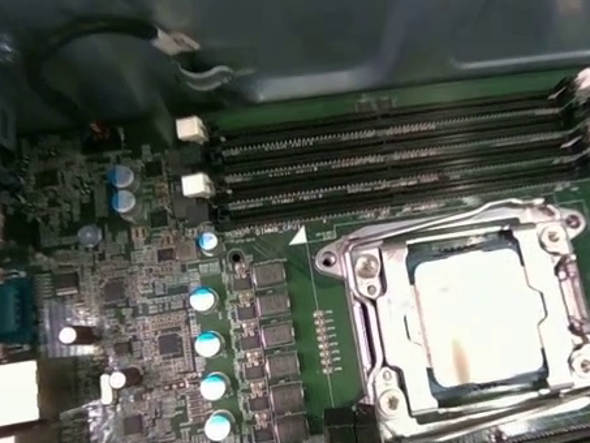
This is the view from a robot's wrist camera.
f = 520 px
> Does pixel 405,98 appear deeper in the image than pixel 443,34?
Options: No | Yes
Yes
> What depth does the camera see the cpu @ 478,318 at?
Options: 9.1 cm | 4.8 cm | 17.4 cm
17.4 cm
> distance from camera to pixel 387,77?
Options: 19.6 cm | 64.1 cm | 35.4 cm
19.6 cm
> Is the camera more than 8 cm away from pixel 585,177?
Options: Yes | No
Yes
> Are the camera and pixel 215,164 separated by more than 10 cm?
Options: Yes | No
Yes
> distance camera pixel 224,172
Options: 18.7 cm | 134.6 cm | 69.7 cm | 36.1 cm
18.7 cm
